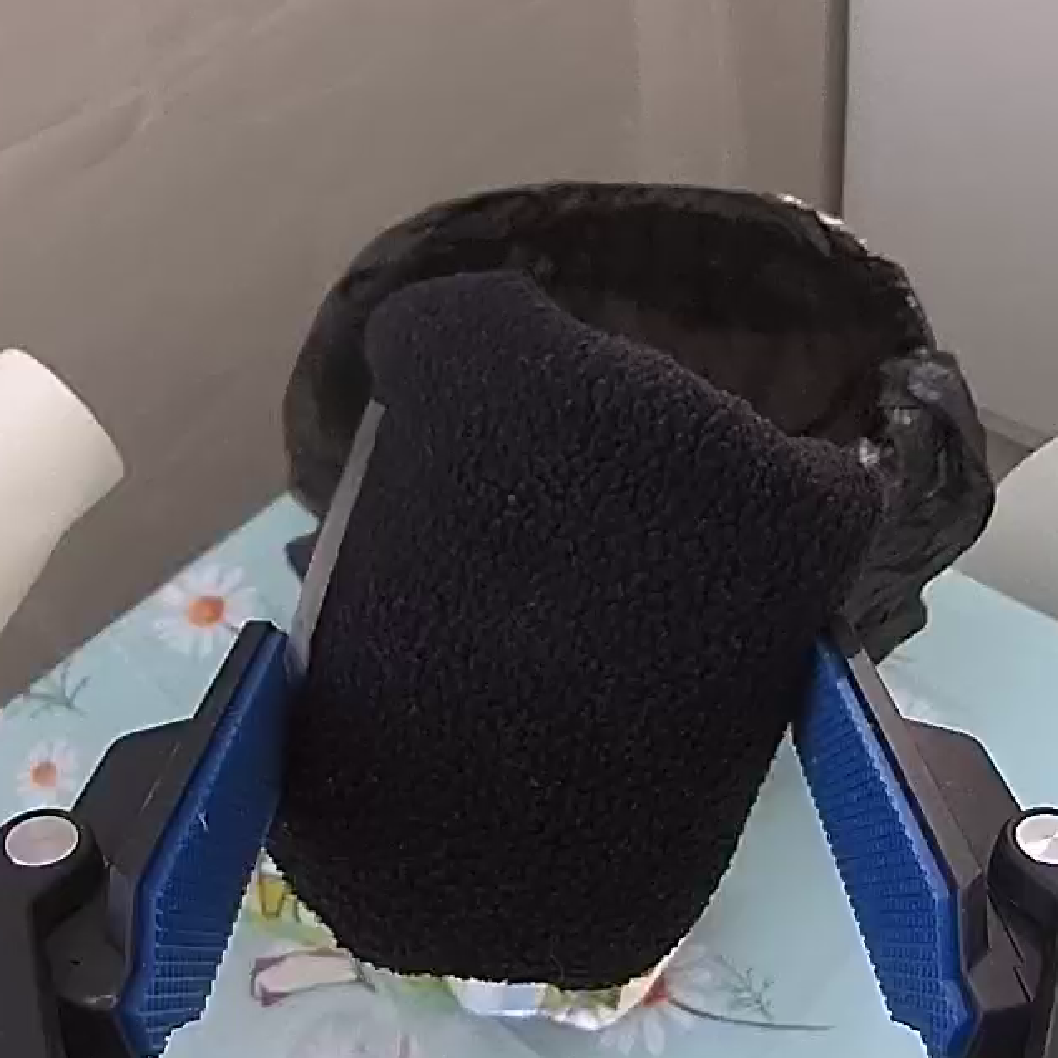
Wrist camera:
Considering only horizontal position, should the black bag at (x=751, y=289) be moved right or left to be centred in the frame?
Left
The black fuzzy roll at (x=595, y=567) is the goal: which vertical direction on screen gets the black bag at (x=751, y=289) there?
Down
With respect to the black bag at (x=751, y=289), where is the black fuzzy roll in depth from the camera: farther or closer?
Closer
Is the black fuzzy roll narrow enough to fit between gripper fingers opened all the way to 40 mm? Yes or no?
No
